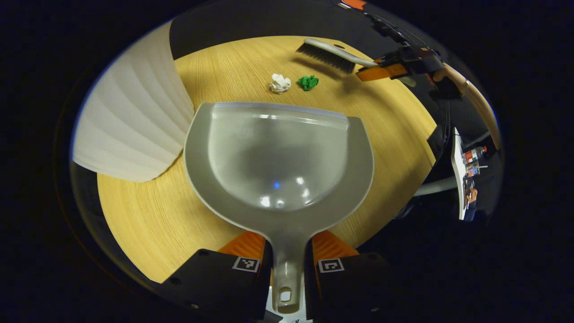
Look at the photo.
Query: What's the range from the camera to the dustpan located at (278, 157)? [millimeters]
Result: ~159mm.
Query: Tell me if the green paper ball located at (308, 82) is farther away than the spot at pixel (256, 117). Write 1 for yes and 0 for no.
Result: 1
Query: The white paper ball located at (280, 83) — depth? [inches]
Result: ~8.2in.
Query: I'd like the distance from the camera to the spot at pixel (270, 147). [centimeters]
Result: ~15.9cm.
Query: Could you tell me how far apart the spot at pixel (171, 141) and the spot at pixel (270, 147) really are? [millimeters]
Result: ~131mm.
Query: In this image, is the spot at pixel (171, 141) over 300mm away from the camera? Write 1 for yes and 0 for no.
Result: 0
